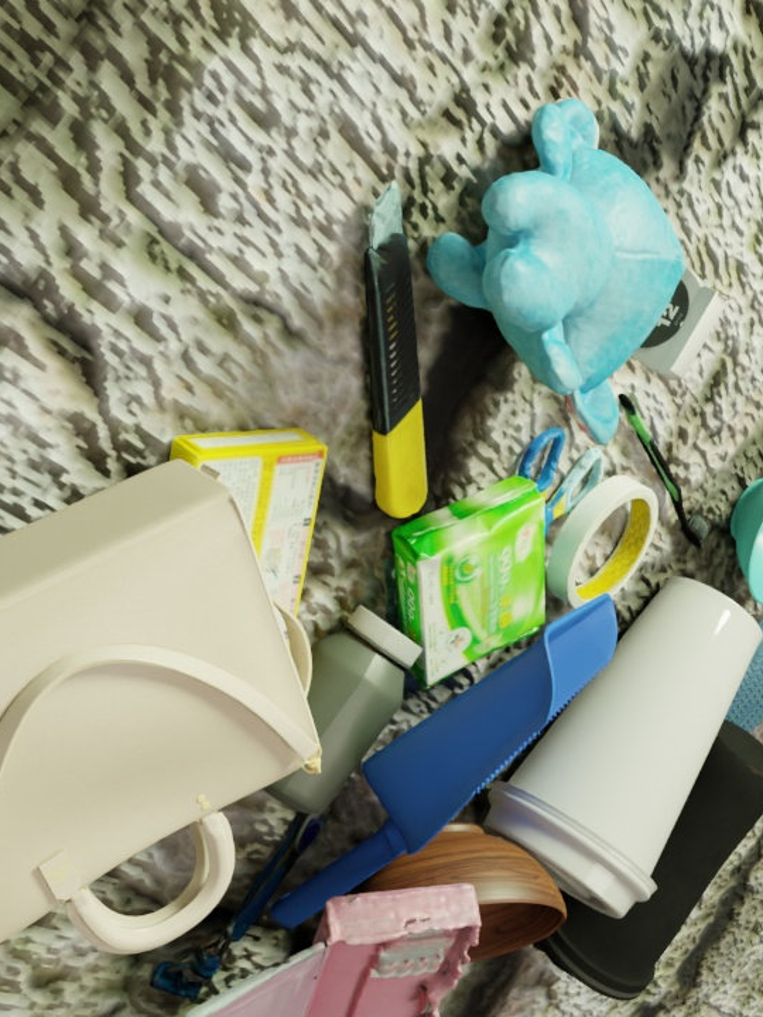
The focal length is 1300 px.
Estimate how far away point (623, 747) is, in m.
0.848
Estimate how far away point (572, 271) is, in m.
0.597
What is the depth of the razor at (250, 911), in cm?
76.5
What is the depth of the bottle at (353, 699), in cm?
71.3
